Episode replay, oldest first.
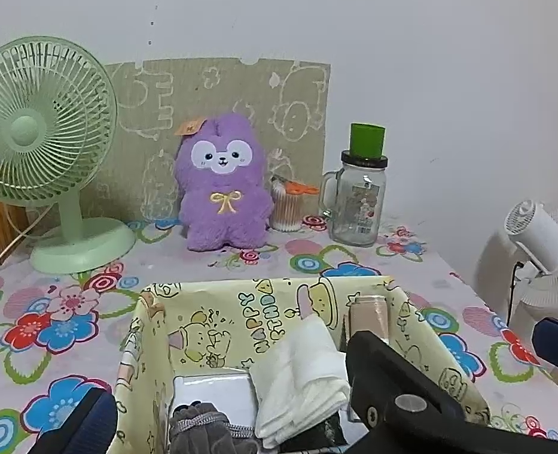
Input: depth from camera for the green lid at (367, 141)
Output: 51.7 centimetres.
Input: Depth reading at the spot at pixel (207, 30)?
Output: 53.6 centimetres.
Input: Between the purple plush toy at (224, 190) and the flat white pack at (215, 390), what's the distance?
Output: 30.6 centimetres.
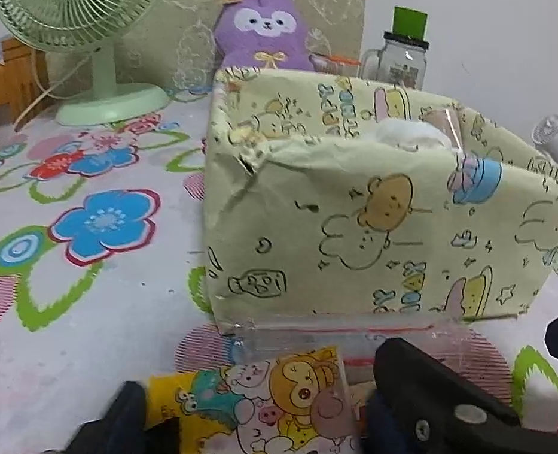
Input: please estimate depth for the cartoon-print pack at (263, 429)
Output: 9.5 centimetres.
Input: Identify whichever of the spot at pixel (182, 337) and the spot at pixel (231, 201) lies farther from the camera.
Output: The spot at pixel (182, 337).
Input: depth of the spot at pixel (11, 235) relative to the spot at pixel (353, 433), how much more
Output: 13.1 centimetres.
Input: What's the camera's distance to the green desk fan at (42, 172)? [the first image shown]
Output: 36.0 centimetres.
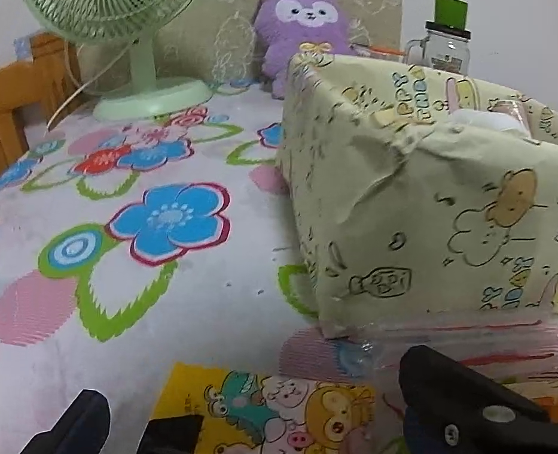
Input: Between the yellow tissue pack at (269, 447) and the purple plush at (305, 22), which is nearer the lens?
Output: The yellow tissue pack.
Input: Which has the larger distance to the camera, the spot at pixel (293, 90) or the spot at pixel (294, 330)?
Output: The spot at pixel (293, 90).
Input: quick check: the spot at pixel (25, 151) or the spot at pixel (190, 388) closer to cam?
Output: The spot at pixel (190, 388).
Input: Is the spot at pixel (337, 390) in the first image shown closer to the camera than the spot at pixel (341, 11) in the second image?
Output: Yes.
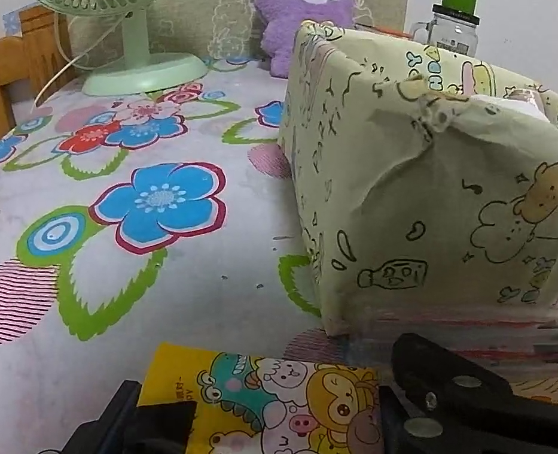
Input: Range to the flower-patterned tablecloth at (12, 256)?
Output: 16.9 centimetres.
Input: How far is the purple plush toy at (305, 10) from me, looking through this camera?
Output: 42.5 centimetres.
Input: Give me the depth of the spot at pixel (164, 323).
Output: 14.2 centimetres.
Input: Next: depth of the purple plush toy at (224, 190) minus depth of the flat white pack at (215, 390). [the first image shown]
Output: 24.5 centimetres.
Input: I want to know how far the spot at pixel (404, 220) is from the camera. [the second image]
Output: 13.7 centimetres.
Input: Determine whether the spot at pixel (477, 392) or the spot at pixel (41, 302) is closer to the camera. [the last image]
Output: The spot at pixel (477, 392).
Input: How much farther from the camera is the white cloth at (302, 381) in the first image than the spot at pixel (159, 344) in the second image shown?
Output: 3.6 centimetres.
